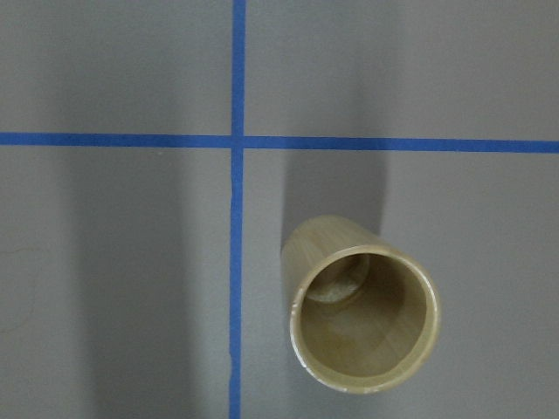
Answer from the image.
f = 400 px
(1) how far away is pixel (63, 36) from the camera in this shot
Solution: 12.3in.
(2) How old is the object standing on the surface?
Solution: I can't tell its age from the photo.
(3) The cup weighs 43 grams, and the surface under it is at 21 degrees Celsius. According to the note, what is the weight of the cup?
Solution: The note says the cup weighs 43 grams.
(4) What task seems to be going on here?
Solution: The camera seems to be looking down at the cup, perhaps getting ready to pick it up, but the photo doesn't show for sure.
(5) What's the distance to pixel (400, 241) from the camera position?
Solution: 13.6in.
(6) What's the range from the camera to the bamboo cup at (362, 319)?
Solution: 11.6in.
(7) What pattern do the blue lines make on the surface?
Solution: The blue lines cross each other at right angles.
